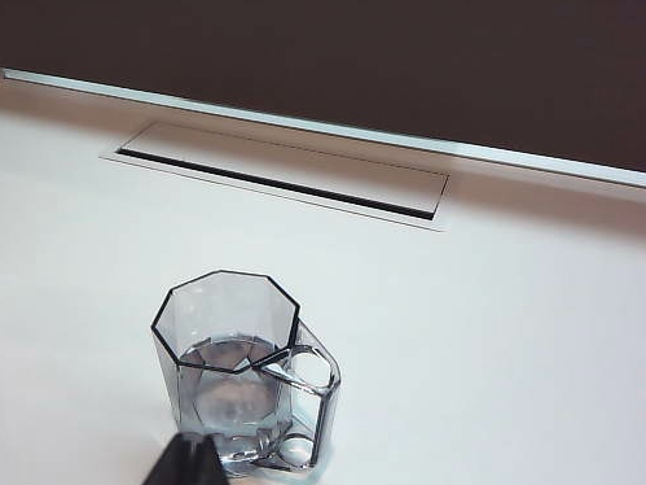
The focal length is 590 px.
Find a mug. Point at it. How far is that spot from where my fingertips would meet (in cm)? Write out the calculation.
Where the fingertips would meet: pixel (195, 461), depth ≈ 9.6 cm
Mug: pixel (233, 337), depth ≈ 37.9 cm
Forward = object depth - fingertip depth = 37.9 - 9.6 = 28.3 cm
Right of the fingertips ≈ -0.2 cm
Down from the fingertips ≈ 3.1 cm
Total distance = sqrt(forward^2 + right^2 + down^2) = sqrt(28.3^2 + (-0.2)^2 + 3.1^2) = 28.5 cm
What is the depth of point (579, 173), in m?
0.63
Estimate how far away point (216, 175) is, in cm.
65.4
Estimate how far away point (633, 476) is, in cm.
35.1
